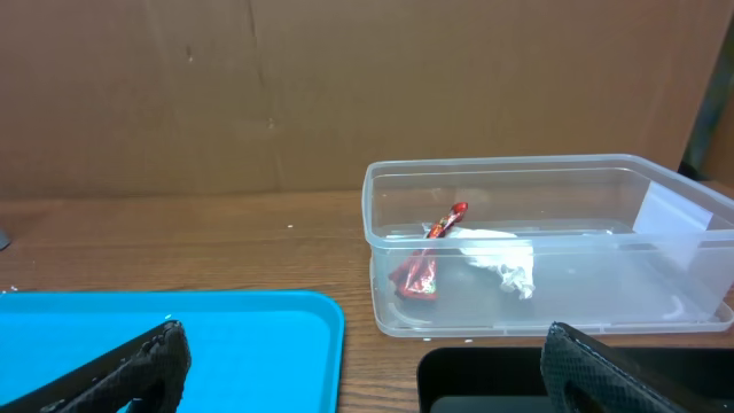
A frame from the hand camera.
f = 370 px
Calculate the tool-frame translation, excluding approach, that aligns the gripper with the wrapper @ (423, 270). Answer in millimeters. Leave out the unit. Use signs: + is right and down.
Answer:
(47, 101)
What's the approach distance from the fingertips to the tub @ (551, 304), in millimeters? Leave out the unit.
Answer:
186
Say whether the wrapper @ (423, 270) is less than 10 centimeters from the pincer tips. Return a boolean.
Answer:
False
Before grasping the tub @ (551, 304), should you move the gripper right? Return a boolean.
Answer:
True
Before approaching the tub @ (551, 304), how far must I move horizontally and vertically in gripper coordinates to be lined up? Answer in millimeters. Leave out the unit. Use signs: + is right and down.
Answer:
(161, 141)
